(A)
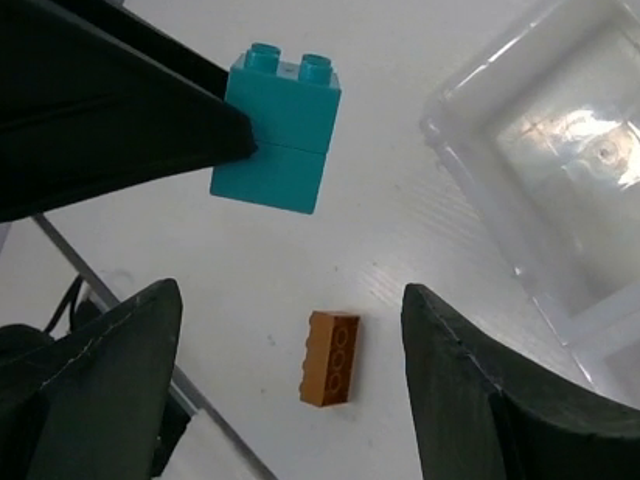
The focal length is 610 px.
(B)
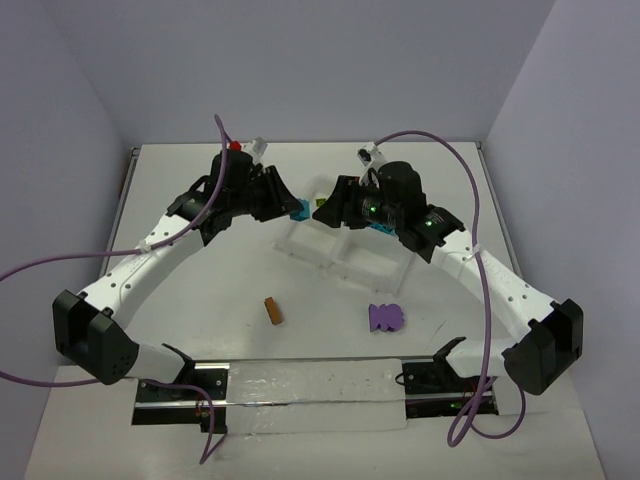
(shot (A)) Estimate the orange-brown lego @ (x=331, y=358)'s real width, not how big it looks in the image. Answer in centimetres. About 3.5 centimetres.
